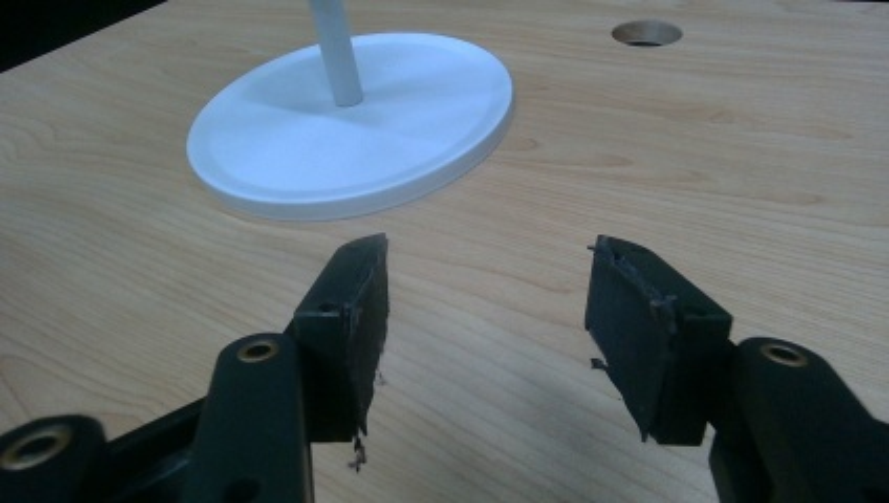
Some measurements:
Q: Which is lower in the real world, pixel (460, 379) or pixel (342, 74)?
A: Pixel (460, 379) is lower.
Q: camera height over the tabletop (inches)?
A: It's 6 inches up.
